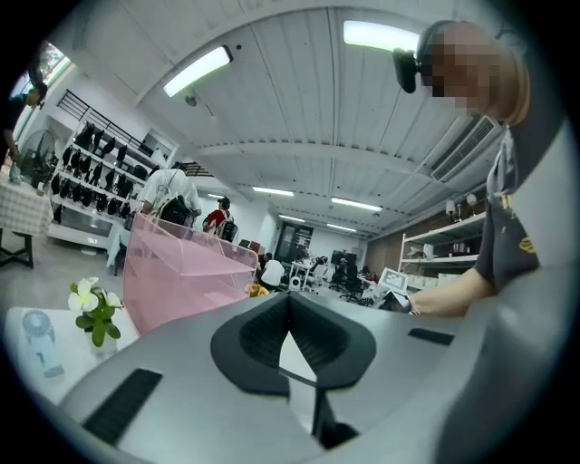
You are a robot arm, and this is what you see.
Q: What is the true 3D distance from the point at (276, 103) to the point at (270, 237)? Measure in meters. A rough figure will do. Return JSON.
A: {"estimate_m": 4.3}
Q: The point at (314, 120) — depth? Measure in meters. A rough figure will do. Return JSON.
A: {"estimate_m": 1.6}
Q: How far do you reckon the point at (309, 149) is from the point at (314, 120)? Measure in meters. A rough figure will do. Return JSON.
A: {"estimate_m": 0.5}
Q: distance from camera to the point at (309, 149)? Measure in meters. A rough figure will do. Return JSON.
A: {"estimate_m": 2.1}
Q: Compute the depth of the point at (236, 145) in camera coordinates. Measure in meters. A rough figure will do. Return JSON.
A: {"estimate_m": 2.4}
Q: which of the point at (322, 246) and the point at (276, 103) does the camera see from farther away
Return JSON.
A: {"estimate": "point at (322, 246)"}
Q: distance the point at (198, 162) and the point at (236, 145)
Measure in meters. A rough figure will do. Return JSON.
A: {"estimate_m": 1.5}
